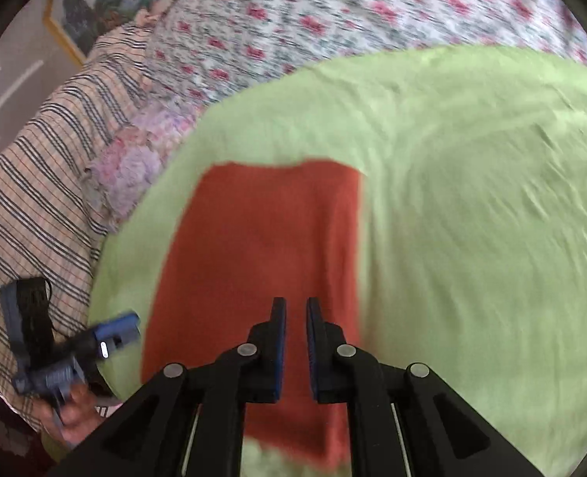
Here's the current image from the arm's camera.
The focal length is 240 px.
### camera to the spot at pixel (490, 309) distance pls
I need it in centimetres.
11.9cm

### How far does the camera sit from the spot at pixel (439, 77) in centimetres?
26.2cm

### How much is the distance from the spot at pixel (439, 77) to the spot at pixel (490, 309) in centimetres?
35.2cm

